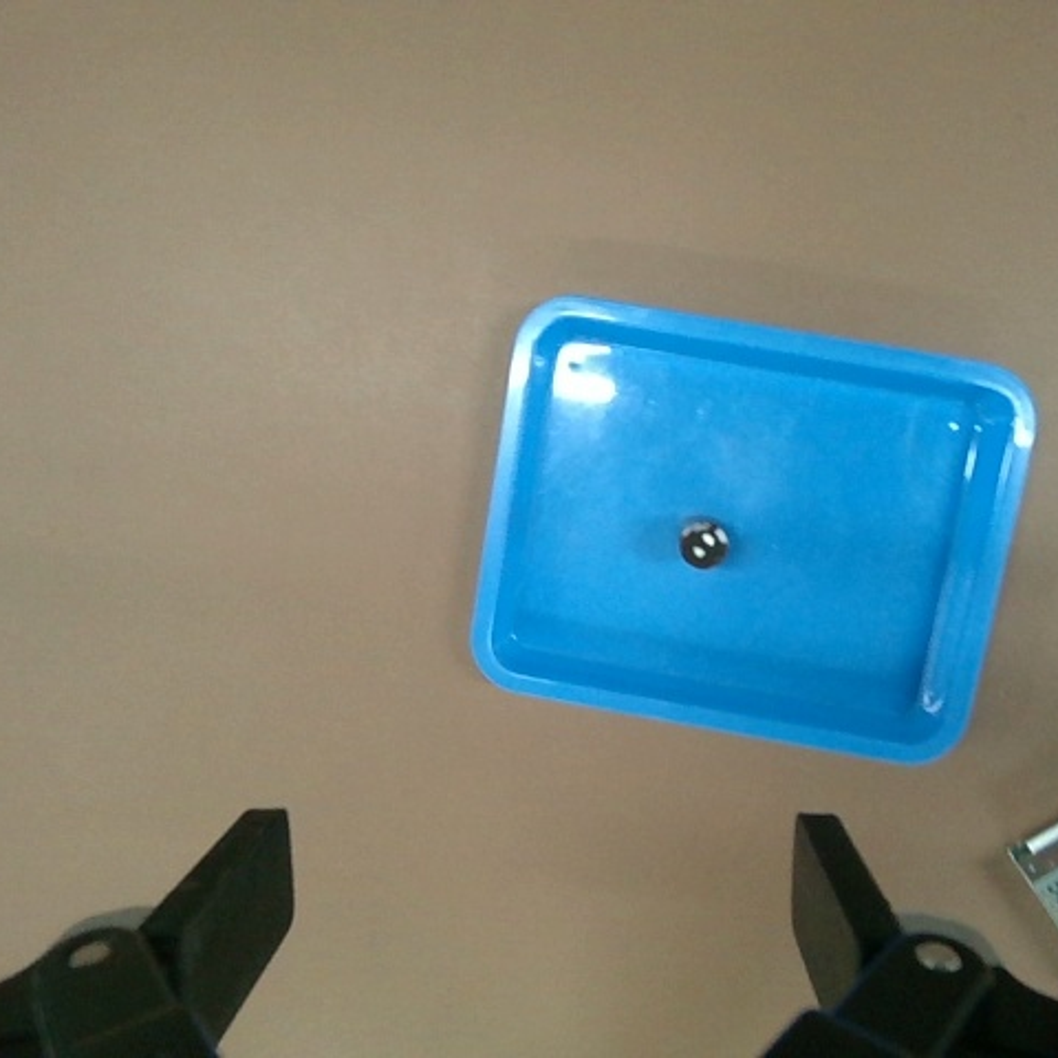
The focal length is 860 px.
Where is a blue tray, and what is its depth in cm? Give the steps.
Pixel: (849, 472)
Edges: (495, 486), (1001, 572)
Size in pixels = √((1001 − 495)² + (572 − 486)²) = 513 px
Actual size ≈ 33.3 cm
Distance = focal length × actual size / size in pixels = 860 × 33.3 / 513 = 55.8 cm
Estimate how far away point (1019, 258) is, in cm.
55.1
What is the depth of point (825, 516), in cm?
57.9
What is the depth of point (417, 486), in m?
0.594
